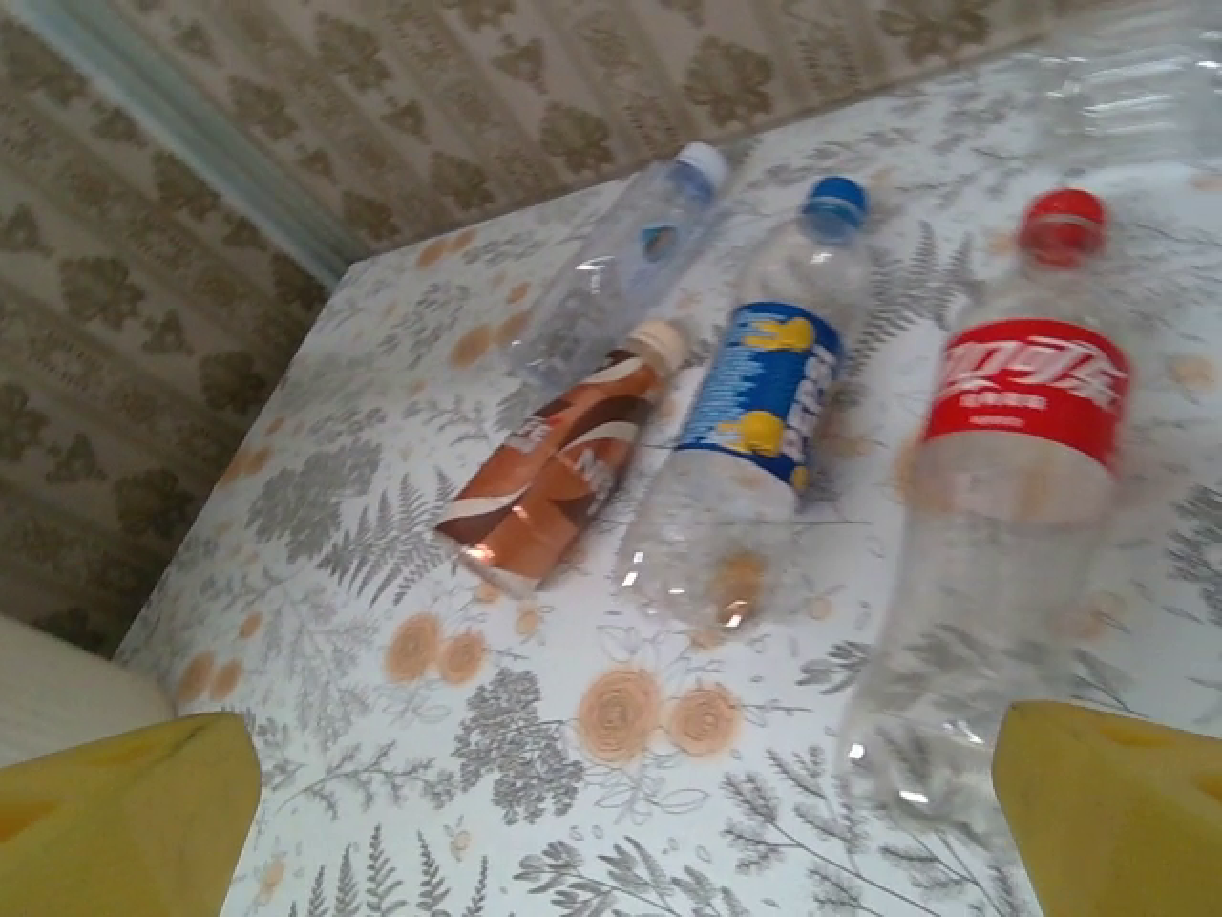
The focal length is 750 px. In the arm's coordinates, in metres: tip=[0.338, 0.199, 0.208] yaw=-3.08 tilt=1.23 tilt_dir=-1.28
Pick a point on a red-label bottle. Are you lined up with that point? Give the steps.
Red-label bottle: pixel (1012, 411)
Going straight down, the gripper lands: below the picture
Error right in the picture ~ 0.067 m
Error up in the picture ~ 0.128 m
Picture right, in the arm's axes = (cos(yaw), sin(yaw)) = (cos(-3.08), sin(-3.08)) = (-0.998, -0.062)
Picture up, in the arm's axes = (-sin(yaw), cos(yaw)) = (0.062, -0.998)
Move = error right * picture right + error up * picture up = 0.067 * (-0.998, -0.062) + 0.128 * (0.062, -0.998) = (-0.059, -0.132) m
Goal = tip + move = (0.338, 0.199) + (-0.059, -0.132) = (0.279, 0.067) m
Length of the move = sqrt((-0.059)**2 + (-0.132)**2) = 0.145 m
Lined up (within 0.02 m)? 0.145 >= 0.02, so no
